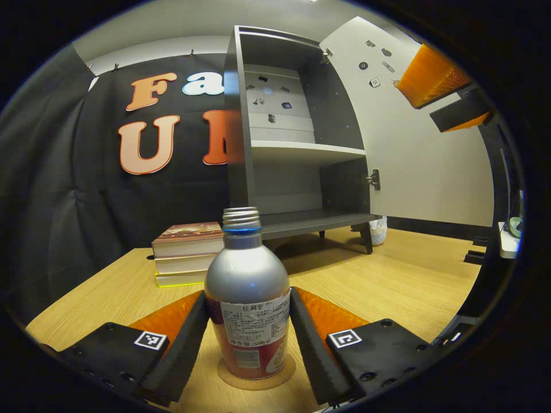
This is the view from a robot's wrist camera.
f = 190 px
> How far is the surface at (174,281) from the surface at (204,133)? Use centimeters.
71.5 cm.
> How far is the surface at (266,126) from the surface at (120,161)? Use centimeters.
70.3 cm.
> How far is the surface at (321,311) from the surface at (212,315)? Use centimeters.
8.0 cm.
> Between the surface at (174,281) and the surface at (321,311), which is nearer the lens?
The surface at (321,311).
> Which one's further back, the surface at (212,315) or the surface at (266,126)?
The surface at (266,126).
